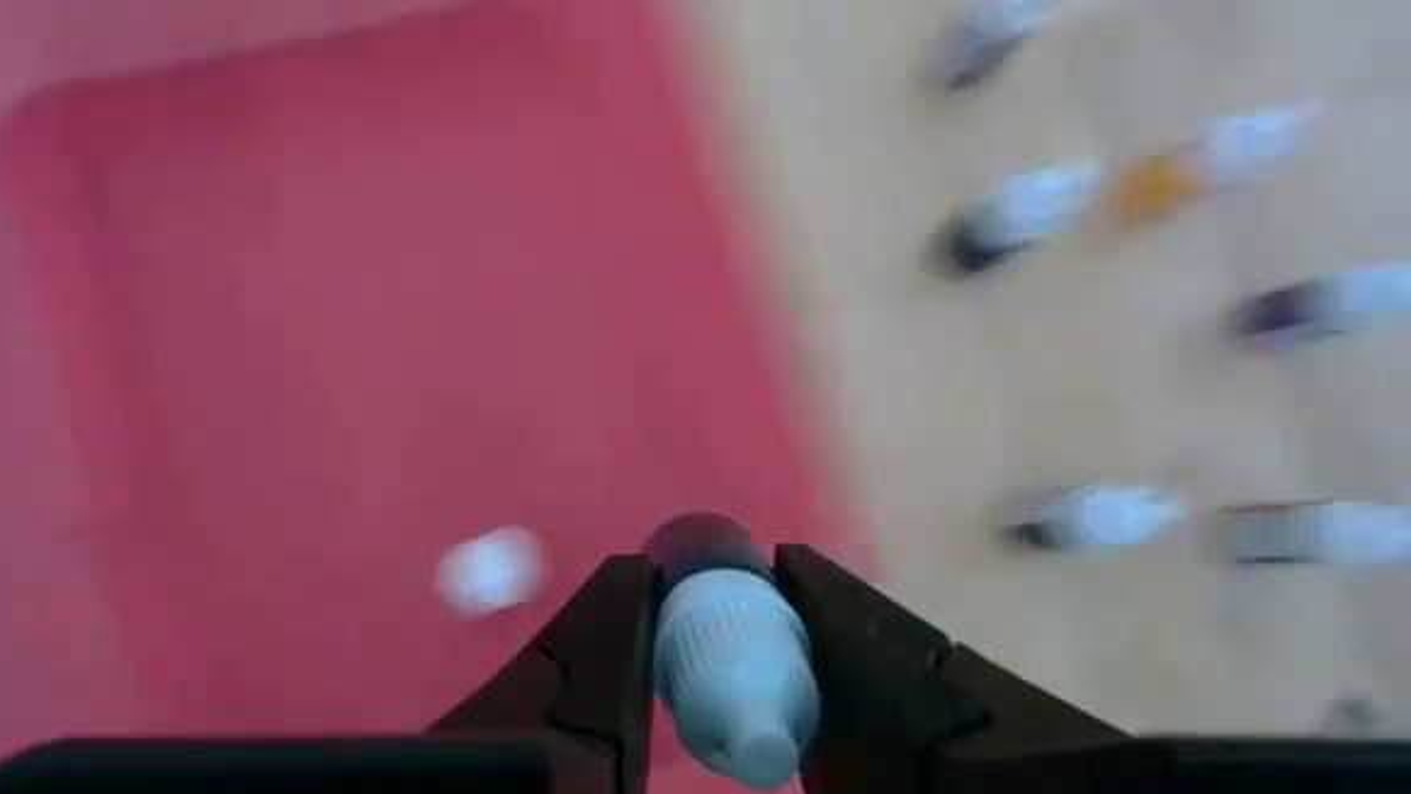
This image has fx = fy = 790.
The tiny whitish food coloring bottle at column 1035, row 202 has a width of 1.9 centimeters.
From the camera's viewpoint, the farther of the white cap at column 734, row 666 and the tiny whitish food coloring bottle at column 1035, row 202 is the tiny whitish food coloring bottle.
